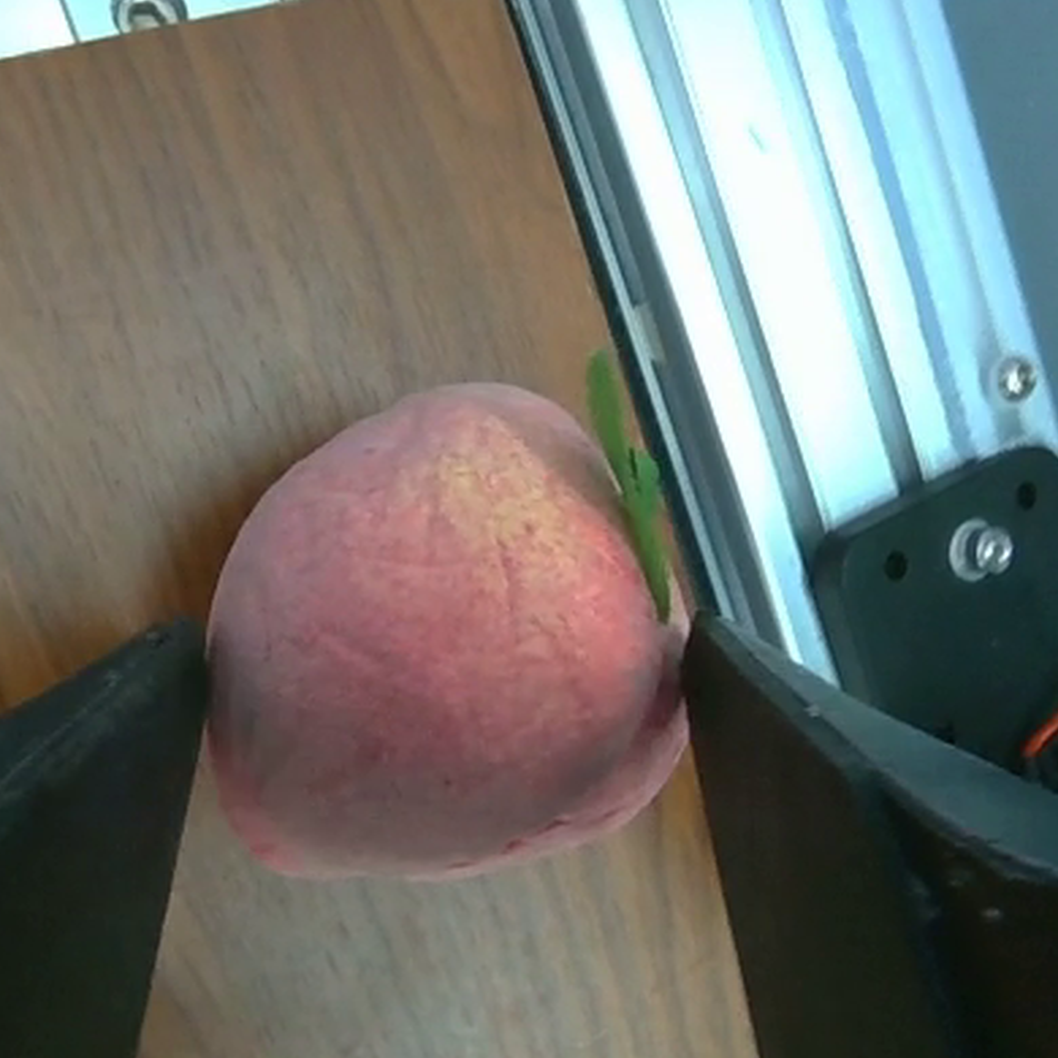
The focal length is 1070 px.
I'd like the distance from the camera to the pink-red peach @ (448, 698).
Close to 5.2 inches.
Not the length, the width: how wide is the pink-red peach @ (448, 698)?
roughly 2.5 inches
